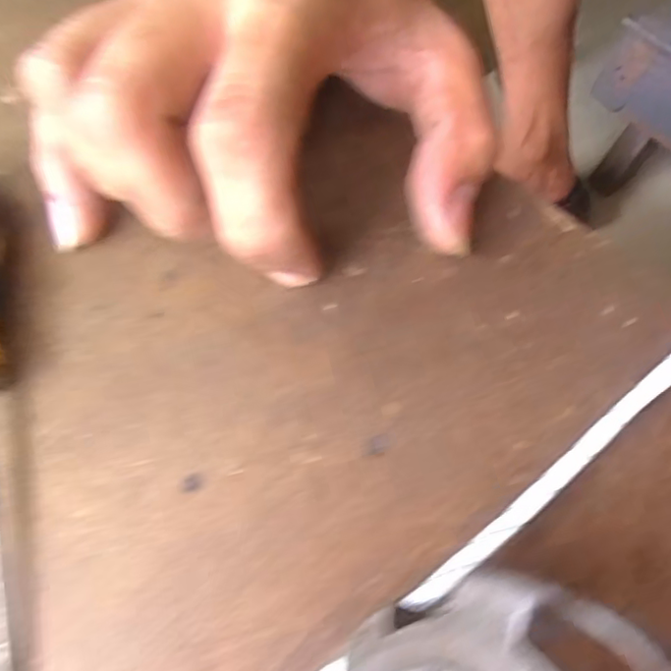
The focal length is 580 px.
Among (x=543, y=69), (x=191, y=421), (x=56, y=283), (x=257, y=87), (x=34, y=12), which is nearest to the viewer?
(x=257, y=87)

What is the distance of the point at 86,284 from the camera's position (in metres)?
0.161

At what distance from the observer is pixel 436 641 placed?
0.077 m

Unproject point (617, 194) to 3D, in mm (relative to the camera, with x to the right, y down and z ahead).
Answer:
(368, -184, 722)

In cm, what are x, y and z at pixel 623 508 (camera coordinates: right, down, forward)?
(6.2, 3.7, 12.2)

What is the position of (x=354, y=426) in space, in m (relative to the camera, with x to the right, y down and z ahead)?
(0.005, 0.021, 0.136)

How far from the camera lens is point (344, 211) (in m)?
0.163

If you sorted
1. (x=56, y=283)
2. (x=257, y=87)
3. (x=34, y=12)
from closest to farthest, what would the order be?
1. (x=257, y=87)
2. (x=56, y=283)
3. (x=34, y=12)

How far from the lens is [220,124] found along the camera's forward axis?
0.115m

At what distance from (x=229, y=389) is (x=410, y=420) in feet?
0.147

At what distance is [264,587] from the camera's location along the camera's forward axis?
12.3 centimetres

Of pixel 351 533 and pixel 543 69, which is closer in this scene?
pixel 351 533

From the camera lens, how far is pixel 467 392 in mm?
136

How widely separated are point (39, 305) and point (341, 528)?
10.0cm

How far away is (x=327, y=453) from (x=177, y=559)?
3.9 cm

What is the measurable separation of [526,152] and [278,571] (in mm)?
605

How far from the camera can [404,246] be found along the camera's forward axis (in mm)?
157

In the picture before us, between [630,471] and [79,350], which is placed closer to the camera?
[630,471]

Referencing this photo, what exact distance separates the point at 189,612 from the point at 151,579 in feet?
0.036

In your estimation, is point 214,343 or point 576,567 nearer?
point 576,567

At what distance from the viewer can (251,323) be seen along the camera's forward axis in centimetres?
15.1

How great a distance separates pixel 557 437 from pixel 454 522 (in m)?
0.031

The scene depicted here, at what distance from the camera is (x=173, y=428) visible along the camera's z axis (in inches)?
5.55
